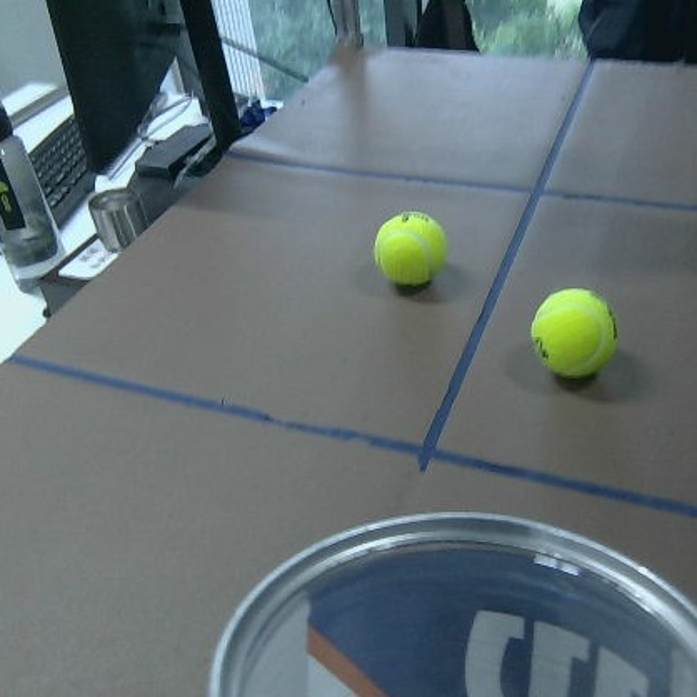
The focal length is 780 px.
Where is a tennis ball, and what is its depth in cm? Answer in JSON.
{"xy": [576, 330], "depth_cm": 59.6}
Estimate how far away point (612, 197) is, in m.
0.853
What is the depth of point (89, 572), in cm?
51.1
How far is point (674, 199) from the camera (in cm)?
84.3
